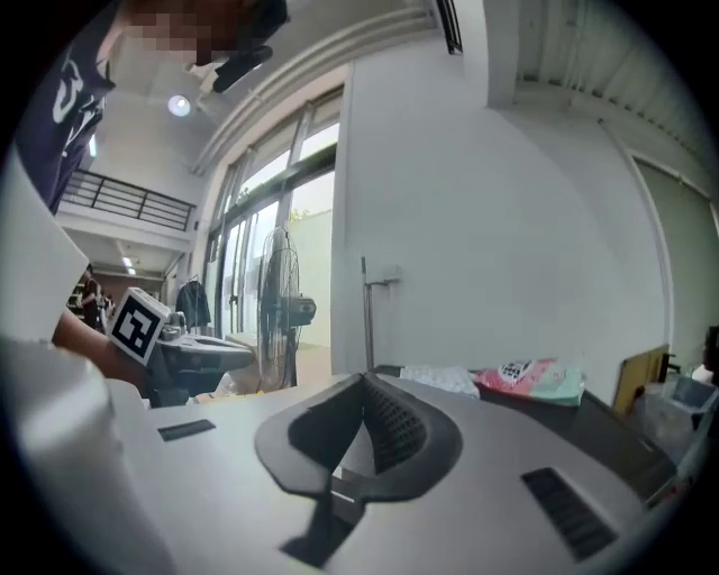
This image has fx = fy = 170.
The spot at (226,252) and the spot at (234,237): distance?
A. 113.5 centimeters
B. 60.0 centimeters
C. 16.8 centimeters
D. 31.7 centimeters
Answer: D. 31.7 centimeters
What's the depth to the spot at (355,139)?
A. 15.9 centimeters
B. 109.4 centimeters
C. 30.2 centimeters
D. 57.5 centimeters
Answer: B. 109.4 centimeters
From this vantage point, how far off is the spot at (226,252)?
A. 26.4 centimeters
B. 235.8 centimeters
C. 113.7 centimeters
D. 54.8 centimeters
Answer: B. 235.8 centimeters
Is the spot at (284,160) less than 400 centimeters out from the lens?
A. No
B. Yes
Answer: B. Yes
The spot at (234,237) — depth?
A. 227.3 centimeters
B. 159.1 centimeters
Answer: A. 227.3 centimeters
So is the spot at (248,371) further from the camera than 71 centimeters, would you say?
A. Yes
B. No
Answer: A. Yes
